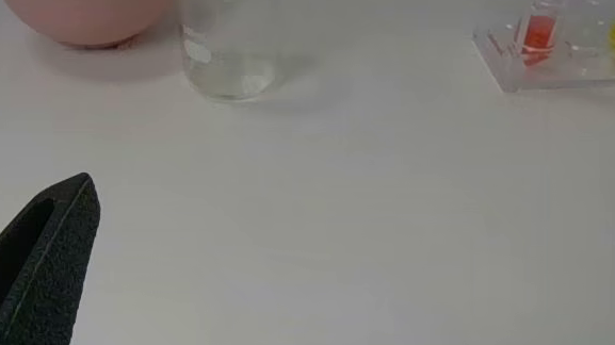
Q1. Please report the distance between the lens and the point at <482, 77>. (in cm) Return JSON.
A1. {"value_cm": 53.7}

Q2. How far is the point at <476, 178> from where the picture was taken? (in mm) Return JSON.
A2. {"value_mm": 450}

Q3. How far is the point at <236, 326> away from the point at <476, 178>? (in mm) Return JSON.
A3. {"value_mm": 191}

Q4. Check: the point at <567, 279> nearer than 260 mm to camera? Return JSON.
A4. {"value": false}

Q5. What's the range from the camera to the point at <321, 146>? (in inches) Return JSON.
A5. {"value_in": 18.6}

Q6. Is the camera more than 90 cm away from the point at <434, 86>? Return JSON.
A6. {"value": false}

